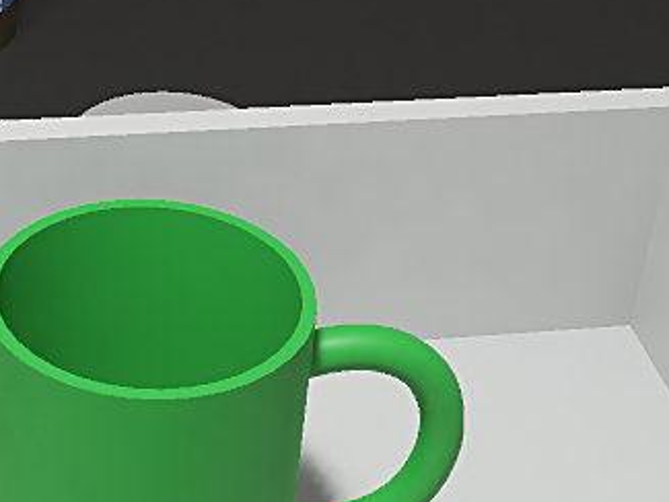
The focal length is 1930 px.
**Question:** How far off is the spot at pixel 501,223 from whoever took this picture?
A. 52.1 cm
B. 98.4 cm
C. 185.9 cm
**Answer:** A

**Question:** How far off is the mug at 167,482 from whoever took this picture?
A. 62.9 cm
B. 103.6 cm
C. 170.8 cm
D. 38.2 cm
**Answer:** D

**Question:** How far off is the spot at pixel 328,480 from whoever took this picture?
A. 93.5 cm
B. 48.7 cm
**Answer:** B

